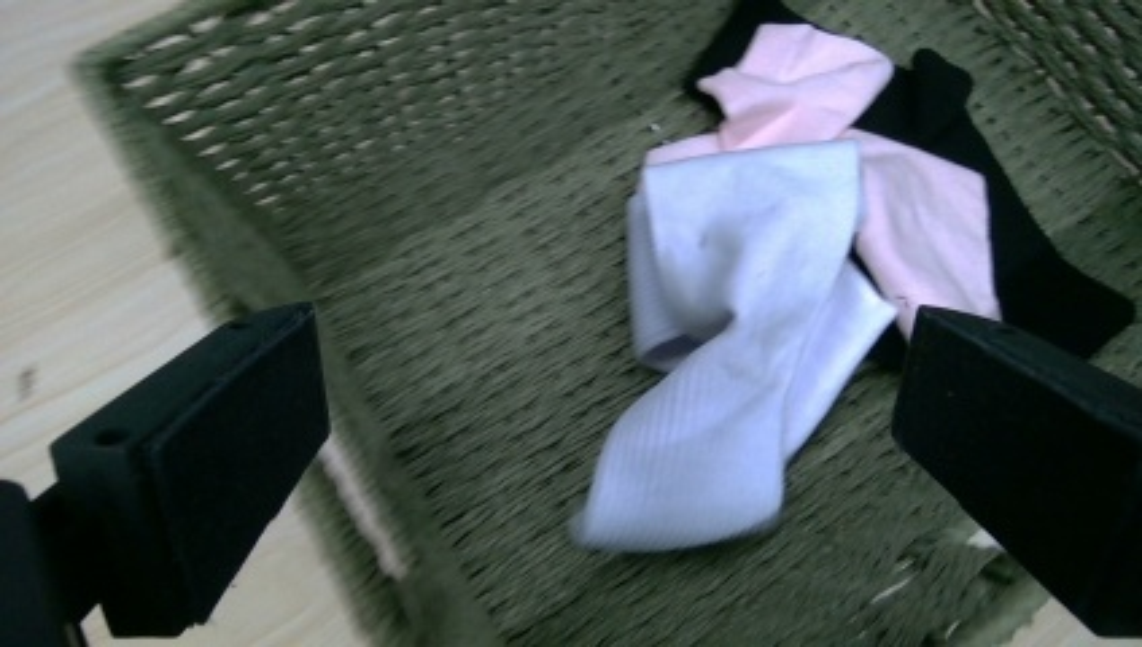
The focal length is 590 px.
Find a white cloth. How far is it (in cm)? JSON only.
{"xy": [747, 284], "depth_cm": 19.6}
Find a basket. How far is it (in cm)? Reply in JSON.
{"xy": [383, 149], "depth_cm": 27.1}
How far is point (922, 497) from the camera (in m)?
0.25
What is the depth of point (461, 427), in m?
0.25
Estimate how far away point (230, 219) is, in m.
0.21
